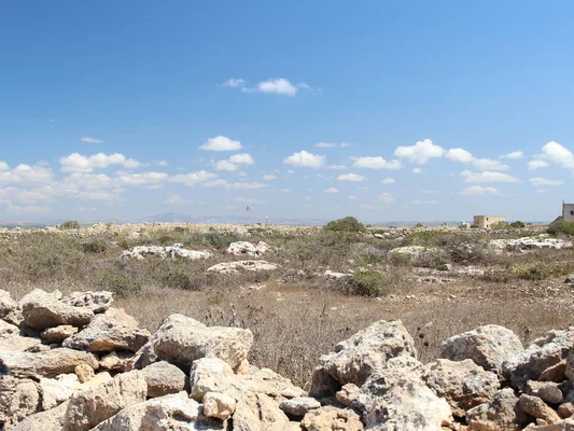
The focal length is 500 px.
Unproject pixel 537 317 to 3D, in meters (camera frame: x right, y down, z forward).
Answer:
(4.64, 1.88, 9.23)

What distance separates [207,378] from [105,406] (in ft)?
2.57

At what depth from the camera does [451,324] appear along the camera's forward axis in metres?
7.75

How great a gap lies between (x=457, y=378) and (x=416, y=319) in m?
5.43

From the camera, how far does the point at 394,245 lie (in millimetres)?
23010

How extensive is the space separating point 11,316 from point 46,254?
9.68 meters

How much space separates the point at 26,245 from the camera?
60.9 feet

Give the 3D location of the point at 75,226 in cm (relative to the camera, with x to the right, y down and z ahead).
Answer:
(-1806, 98, 4304)

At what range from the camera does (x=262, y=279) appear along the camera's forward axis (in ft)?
48.4

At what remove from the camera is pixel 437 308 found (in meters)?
10.2

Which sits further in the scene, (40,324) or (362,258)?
(362,258)

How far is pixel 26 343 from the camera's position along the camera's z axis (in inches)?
217

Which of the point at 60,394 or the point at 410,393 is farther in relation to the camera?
the point at 60,394

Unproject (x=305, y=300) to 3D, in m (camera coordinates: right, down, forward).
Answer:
(0.43, 1.98, 11.72)

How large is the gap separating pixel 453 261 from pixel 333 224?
1989 cm

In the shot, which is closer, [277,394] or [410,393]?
[410,393]

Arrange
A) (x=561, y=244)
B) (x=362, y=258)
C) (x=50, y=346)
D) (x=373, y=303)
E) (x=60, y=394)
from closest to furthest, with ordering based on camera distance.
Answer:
(x=60, y=394)
(x=50, y=346)
(x=373, y=303)
(x=362, y=258)
(x=561, y=244)

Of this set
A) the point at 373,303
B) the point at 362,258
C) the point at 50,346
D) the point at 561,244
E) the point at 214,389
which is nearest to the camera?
the point at 214,389

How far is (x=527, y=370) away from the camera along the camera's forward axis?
134 inches

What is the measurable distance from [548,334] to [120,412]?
319 cm

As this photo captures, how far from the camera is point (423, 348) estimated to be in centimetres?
595

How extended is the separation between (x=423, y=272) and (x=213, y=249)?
9.56 meters

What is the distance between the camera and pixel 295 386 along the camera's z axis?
4.55m
